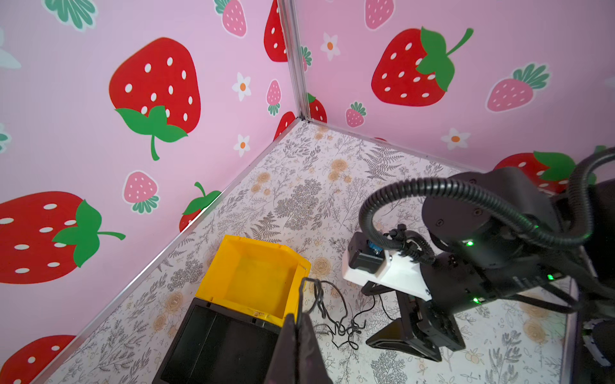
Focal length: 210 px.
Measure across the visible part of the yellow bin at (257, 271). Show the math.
Physical size ≈ 17.4 cm
Edge pixels: (212, 261), (298, 291)
Apparent size = √((298 − 212)² + (291 − 261)²) = 91 px
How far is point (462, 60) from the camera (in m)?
0.434
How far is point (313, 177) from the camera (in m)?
0.596
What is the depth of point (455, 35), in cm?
41.5
